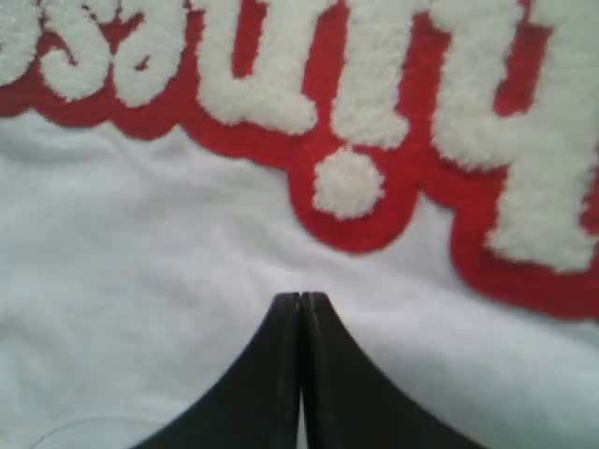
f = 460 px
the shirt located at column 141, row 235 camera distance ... 6.2 inches
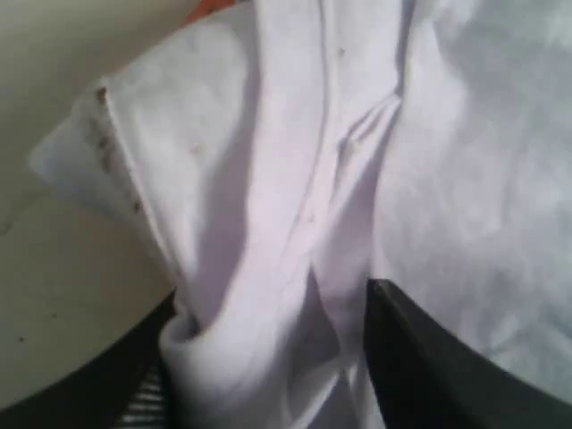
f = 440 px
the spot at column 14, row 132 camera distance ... 5.4 inches
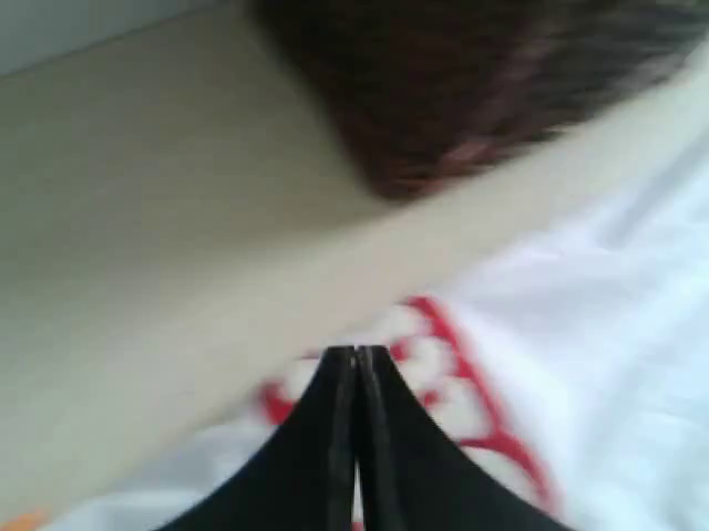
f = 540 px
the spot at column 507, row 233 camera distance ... 12.6 inches
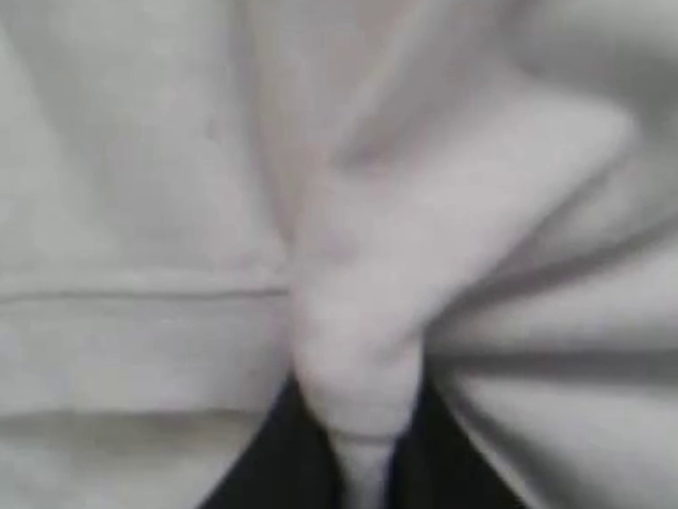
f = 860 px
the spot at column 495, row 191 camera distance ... 4.0 inches
